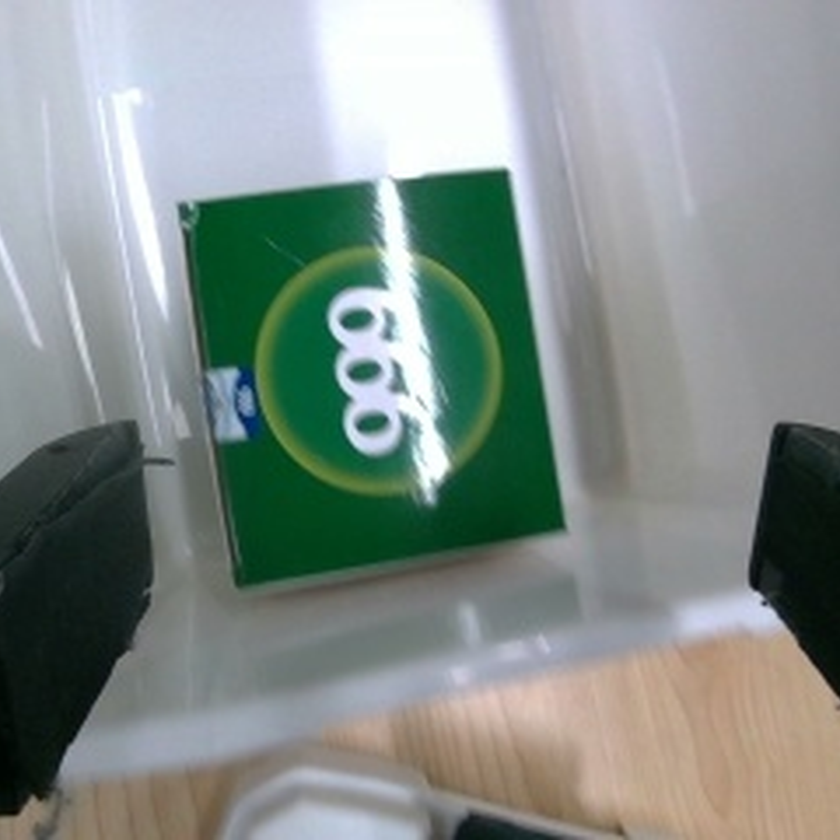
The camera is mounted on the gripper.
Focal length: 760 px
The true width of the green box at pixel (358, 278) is 74 mm.
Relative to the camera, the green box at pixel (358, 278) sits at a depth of 171 mm.
